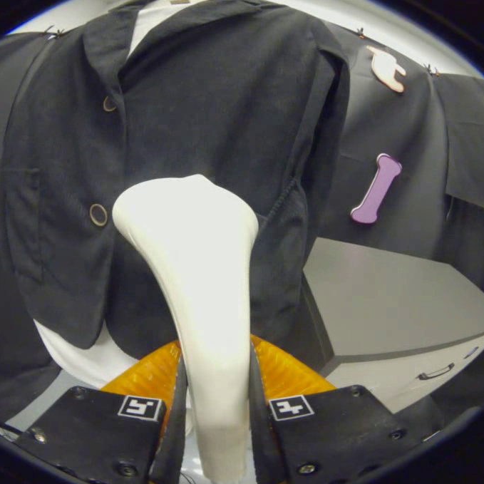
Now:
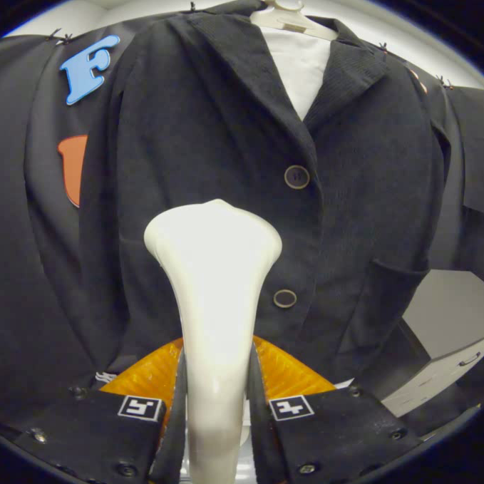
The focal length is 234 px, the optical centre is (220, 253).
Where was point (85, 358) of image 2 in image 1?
hidden
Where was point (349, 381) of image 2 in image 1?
hidden
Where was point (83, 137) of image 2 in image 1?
hidden
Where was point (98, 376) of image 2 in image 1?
hidden
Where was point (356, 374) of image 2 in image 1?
hidden
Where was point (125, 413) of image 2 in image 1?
on the gripper
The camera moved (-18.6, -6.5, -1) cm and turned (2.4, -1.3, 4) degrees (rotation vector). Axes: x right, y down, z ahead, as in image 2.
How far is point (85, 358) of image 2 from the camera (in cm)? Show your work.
Same point in image 1: hidden, so can't triangulate
Estimated depth: about 95.3 cm
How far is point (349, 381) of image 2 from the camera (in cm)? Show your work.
Same point in image 1: hidden, so can't triangulate
Estimated depth: about 26.8 cm
